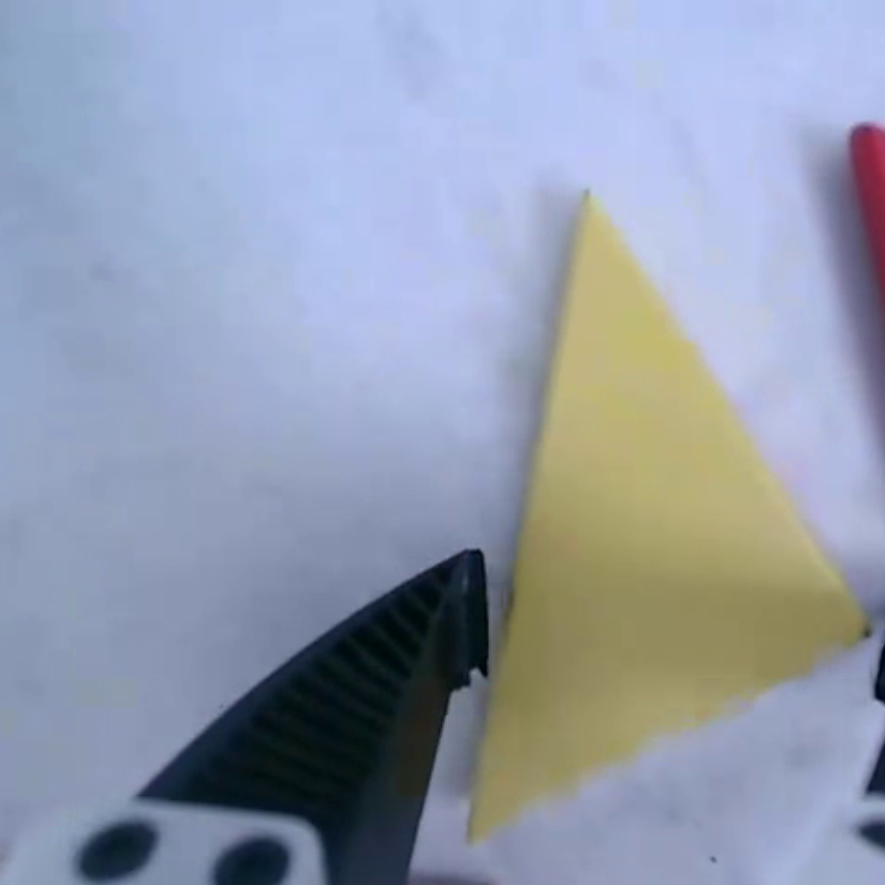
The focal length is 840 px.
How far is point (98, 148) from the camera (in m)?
0.122
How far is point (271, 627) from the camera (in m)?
0.145
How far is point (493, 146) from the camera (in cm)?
11.2
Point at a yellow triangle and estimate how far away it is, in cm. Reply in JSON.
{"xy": [675, 590], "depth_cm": 12.5}
